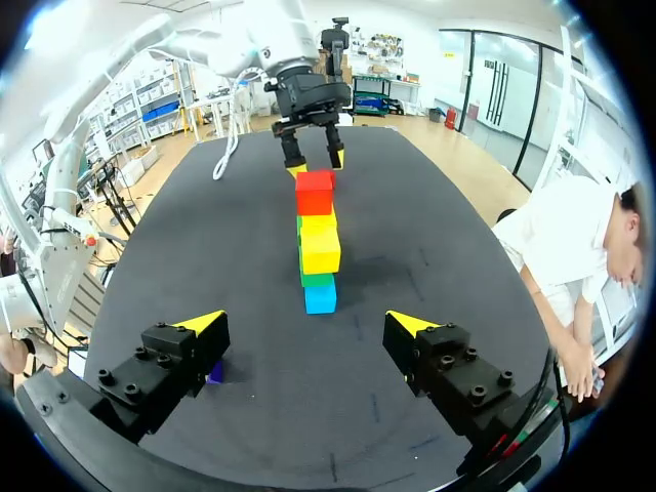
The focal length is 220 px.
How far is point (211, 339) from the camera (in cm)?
8.3
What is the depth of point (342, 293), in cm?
23.7
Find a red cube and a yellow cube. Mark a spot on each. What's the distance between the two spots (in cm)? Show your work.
Red cube: at (313, 185), depth: about 18.0 cm
Yellow cube: at (320, 241), depth: about 17.5 cm
Offset across the image: about 4.8 cm
Depth offset = 18.0 - 17.5 = 0.5 cm
Straight-line distance = sqrt(offset across the image^2 + depth offset^2) = sqrt(4.8^2 + 0.5^2) = 4.8 cm
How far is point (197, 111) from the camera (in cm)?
304.5
